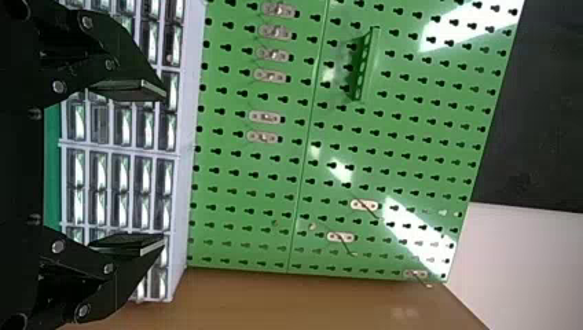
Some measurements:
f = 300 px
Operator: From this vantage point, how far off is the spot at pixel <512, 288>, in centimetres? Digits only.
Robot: 160.3
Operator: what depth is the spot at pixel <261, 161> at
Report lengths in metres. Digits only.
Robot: 0.770
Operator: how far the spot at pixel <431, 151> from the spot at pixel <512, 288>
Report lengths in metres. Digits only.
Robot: 1.341
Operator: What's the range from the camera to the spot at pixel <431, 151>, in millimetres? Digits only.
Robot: 808
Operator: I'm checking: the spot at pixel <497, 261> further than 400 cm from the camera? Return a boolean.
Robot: false
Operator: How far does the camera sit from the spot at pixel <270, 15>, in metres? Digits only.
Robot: 0.690
